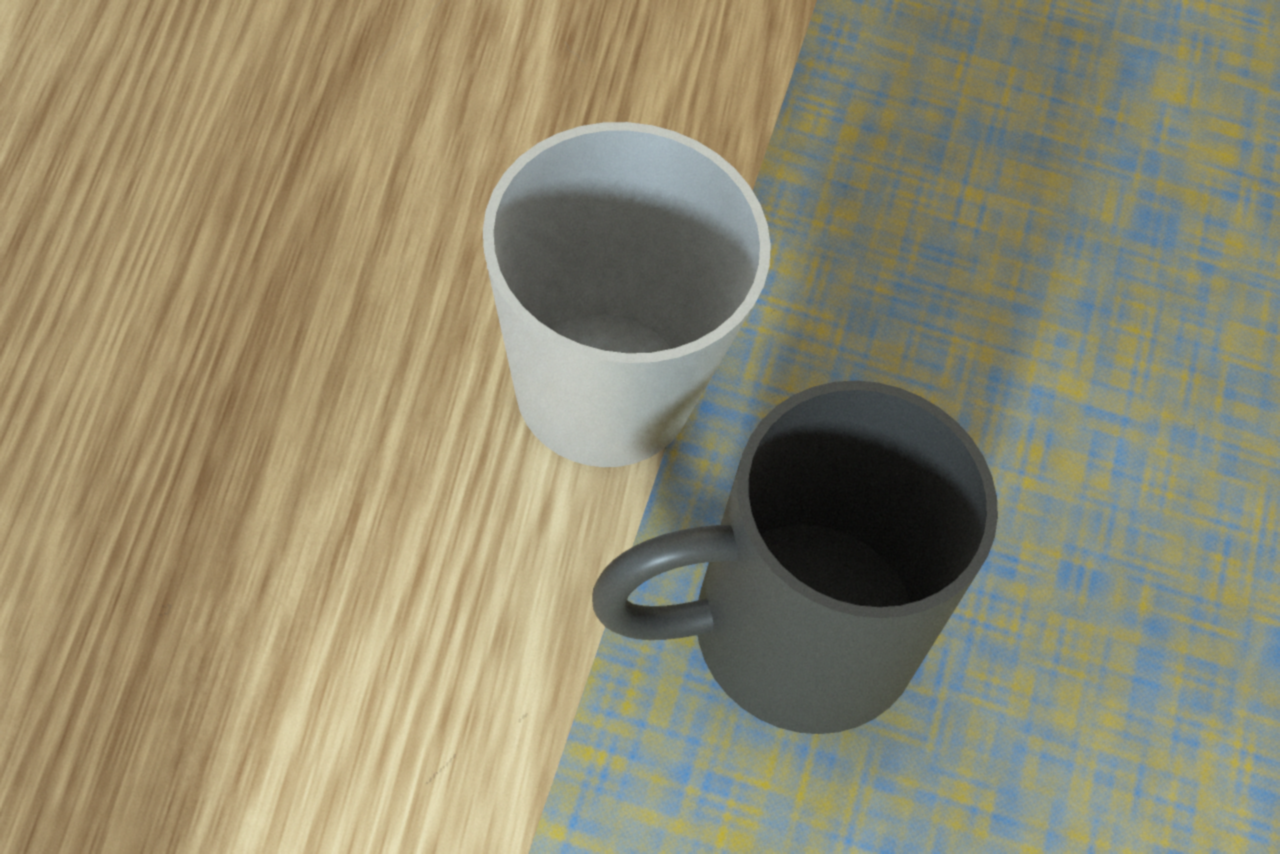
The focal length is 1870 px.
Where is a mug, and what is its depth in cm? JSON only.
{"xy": [844, 531], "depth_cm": 58.6}
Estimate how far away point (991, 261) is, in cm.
64.6
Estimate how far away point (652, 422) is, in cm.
56.2
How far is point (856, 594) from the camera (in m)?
0.577
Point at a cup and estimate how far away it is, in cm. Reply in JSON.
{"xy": [620, 282], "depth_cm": 60.3}
